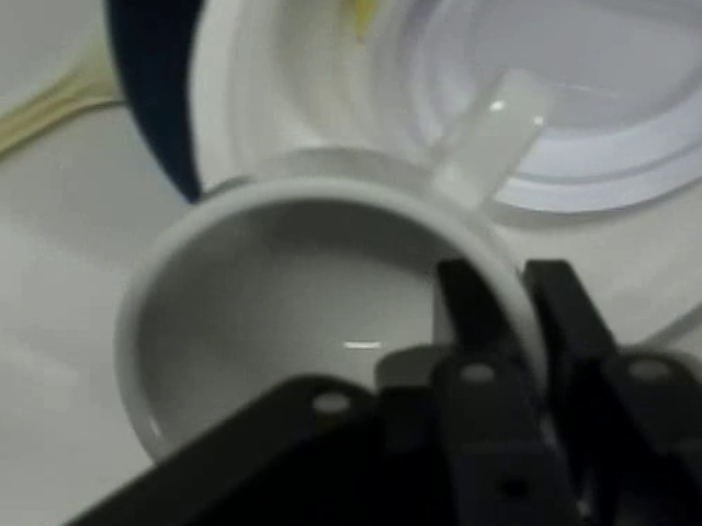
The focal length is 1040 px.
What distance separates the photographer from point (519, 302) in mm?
152

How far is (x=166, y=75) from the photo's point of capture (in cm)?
27.0

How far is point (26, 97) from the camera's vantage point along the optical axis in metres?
0.34

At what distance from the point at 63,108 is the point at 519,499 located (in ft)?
0.90

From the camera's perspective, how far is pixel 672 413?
121mm

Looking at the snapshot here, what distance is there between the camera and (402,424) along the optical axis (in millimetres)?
128

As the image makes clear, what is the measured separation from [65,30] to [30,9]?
0.01 meters

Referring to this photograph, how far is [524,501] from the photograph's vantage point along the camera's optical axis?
98 millimetres

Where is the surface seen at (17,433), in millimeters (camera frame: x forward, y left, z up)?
(413, 132, -67)

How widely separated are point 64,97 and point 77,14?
2.9cm

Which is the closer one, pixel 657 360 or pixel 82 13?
pixel 657 360

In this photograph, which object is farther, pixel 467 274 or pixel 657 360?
pixel 467 274

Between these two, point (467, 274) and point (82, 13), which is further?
point (82, 13)

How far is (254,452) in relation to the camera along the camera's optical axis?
4.38 inches

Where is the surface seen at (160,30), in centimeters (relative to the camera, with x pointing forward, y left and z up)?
(26.7, 5.0, 6.1)

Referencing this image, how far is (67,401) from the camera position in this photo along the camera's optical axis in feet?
1.32

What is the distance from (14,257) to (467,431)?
0.954 ft
